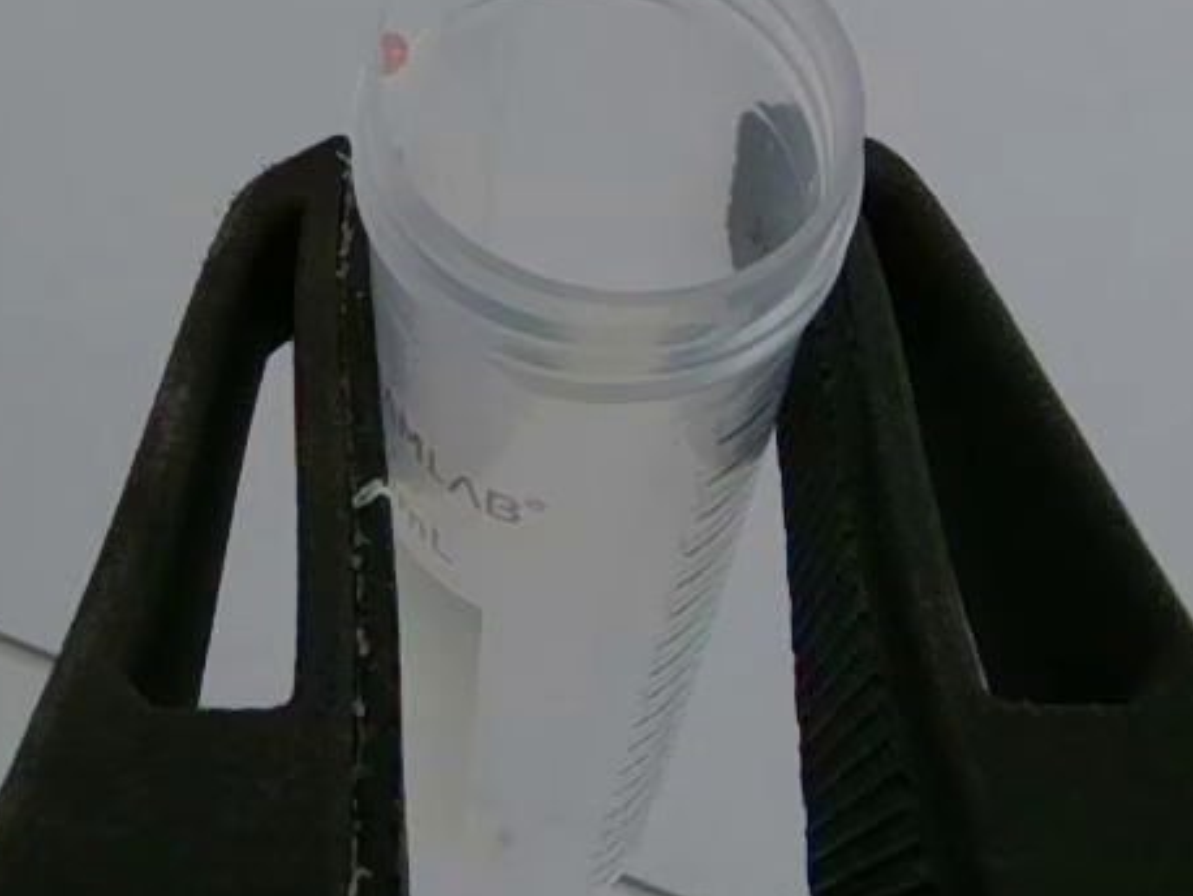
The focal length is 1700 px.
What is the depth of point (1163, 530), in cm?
40.3
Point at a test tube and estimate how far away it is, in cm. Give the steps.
Location: (563, 415)
Opposite edges: (377, 309), (765, 445)
Size in the image = √((765 − 377)² + (445 − 309)²) = 411 px
True size ≈ 2.2 cm
Depth = focal length × true size ÷ size in the image = 1700 × 2.2 ÷ 411 = 9.1 cm
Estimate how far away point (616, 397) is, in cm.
8.2
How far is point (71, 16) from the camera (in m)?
0.369
